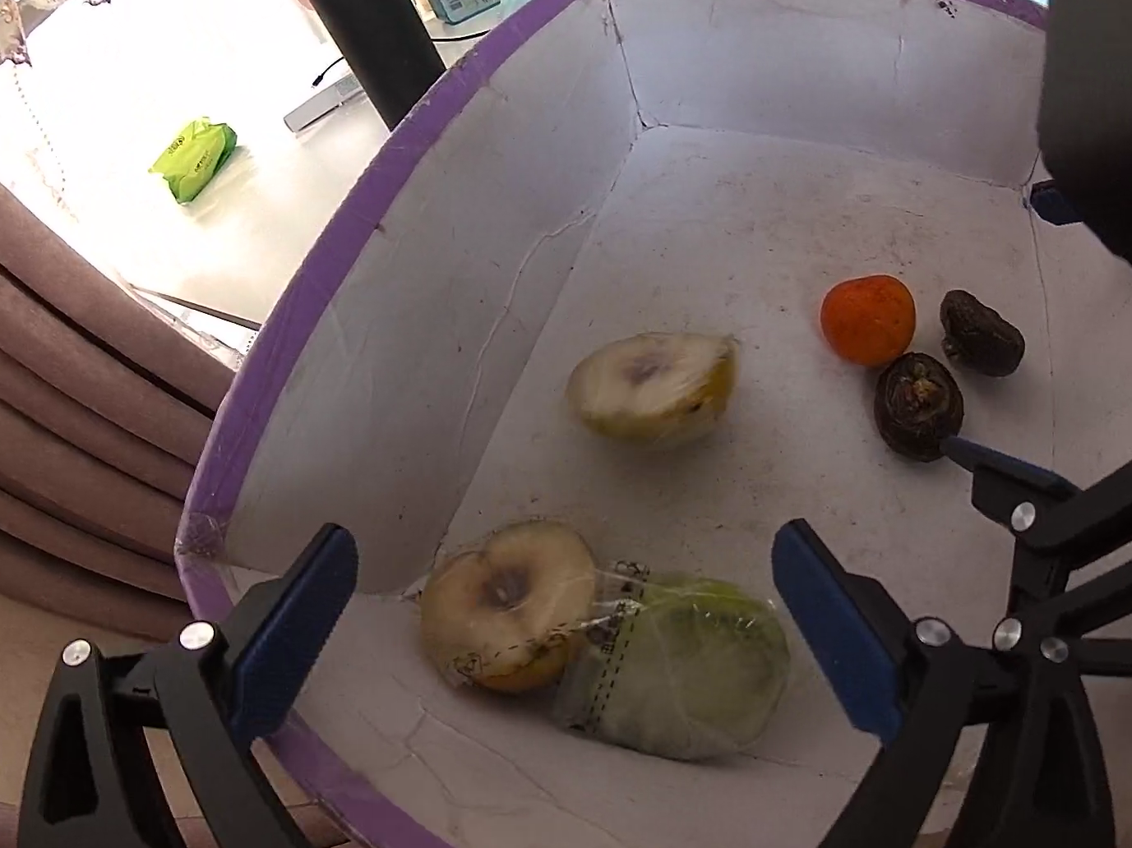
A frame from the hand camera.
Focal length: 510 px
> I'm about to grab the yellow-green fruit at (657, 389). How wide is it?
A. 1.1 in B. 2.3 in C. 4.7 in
B.
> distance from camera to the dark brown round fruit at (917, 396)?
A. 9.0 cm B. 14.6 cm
B.
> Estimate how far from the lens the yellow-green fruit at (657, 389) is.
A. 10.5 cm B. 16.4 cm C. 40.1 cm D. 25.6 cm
B.
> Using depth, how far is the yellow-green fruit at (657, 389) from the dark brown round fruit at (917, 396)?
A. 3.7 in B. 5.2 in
A.
